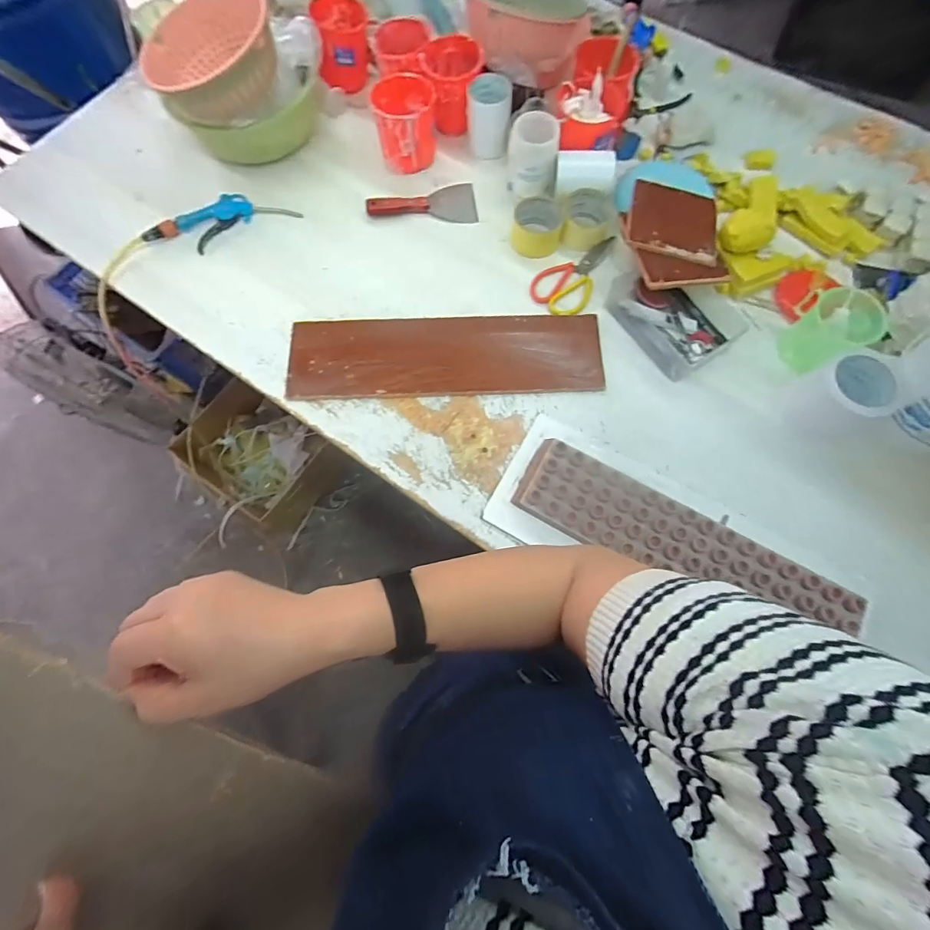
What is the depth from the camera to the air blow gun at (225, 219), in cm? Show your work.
Edge pixels: (139, 238), (302, 215)
Real size parallel to the image plane: about 31.5 cm
Size in the image = sqrt((302 - 139)^2 + (238 - 215)^2) = 165 px
Focal length: about 430 px
Depth = focal length * real size / size in the image = 430 * 31.5 / 165 = 82.1 cm
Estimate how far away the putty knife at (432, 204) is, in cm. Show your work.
Edge pixels: (365, 203), (476, 203)
Real size parallel to the image plane: about 21.5 cm
Size in the image = 476 - 365 = 111 px
Depth = focal length * real size / size in the image = 430 * 21.5 / 111 = 83.3 cm
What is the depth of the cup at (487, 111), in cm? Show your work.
Edge pixels: (491, 72), (487, 160)
Real size parallel to the image plane: about 17.1 cm
Size in the image = sqrt((491 - 487)^2 + (160 - 72)^2) = 88 px
Depth = focal length * real size / size in the image = 430 * 17.1 / 88 = 83.6 cm
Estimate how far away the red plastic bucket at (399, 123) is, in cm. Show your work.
Edge pixels: (401, 72), (404, 175)
Real size parallel to the image plane: about 19.7 cm
Size in the image = sqrt((404 - 401)^2 + (175 - 72)^2) = 103 px
Depth = focal length * real size / size in the image = 430 * 19.7 / 103 = 82.2 cm
